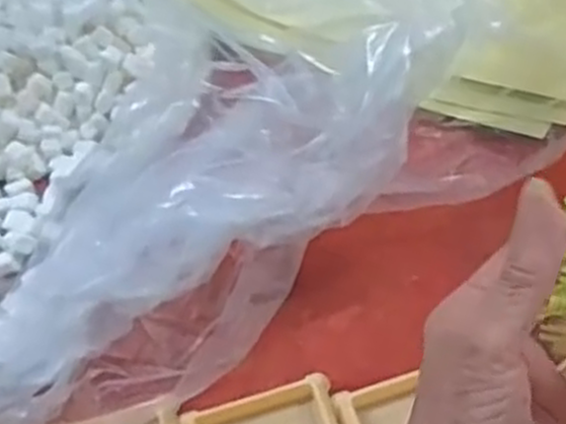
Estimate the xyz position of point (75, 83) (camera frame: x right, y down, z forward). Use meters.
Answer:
(-0.133, -0.082, 0.561)

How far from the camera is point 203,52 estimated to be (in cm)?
56.2

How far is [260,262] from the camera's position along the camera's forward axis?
0.485 meters

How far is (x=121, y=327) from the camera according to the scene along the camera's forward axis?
17.02 inches

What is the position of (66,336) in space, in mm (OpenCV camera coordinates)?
(-109, 66, 422)

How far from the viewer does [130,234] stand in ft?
1.471

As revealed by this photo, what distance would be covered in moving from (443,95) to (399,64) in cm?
10.5

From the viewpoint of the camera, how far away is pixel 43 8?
56.2cm

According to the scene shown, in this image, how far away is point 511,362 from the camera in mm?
257

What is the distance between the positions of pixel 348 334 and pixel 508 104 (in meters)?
0.202

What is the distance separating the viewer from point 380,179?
44.1 centimetres

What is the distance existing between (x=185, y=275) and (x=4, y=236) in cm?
13.6

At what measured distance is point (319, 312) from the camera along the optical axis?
453 millimetres

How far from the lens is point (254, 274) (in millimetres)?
481

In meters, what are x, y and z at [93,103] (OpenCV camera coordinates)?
(-0.122, -0.069, 0.560)
